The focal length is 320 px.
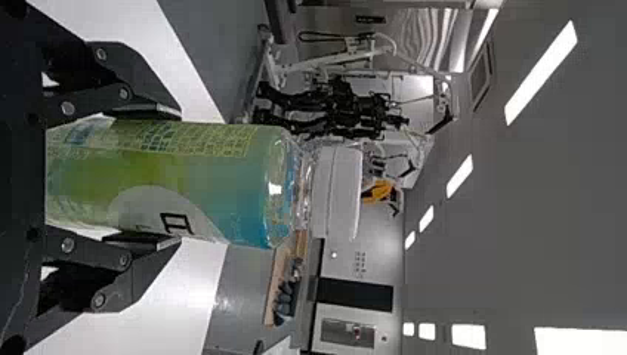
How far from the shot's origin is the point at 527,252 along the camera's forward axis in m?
3.275

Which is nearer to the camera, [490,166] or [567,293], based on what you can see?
[567,293]

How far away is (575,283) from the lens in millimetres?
2516

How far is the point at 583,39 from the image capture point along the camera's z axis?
2.813 m

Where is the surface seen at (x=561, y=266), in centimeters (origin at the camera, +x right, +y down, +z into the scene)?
(211.7, 77.7, 271.2)

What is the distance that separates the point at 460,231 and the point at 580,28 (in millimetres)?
3420

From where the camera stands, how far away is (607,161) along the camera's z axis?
7.739 ft

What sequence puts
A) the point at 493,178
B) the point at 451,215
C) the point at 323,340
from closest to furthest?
the point at 493,178 < the point at 451,215 < the point at 323,340

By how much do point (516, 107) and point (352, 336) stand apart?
814.7cm

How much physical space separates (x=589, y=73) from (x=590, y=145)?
65.3 cm

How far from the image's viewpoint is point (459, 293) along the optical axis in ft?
16.821

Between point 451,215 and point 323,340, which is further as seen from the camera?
point 323,340

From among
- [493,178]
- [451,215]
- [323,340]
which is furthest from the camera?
[323,340]

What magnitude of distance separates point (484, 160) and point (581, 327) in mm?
2806

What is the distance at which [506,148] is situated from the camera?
160.31 inches

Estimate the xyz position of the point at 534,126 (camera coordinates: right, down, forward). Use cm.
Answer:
(238.9, -54.1, 343.5)

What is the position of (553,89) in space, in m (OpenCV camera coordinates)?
(2.397, -0.869, 3.166)

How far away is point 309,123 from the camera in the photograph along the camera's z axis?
2922 millimetres

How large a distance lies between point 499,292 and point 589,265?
5.097ft

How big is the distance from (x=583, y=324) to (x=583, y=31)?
2.475m

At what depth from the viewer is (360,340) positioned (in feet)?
31.215

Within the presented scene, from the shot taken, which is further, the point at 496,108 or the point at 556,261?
the point at 496,108

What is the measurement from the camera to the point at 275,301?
4.557 m
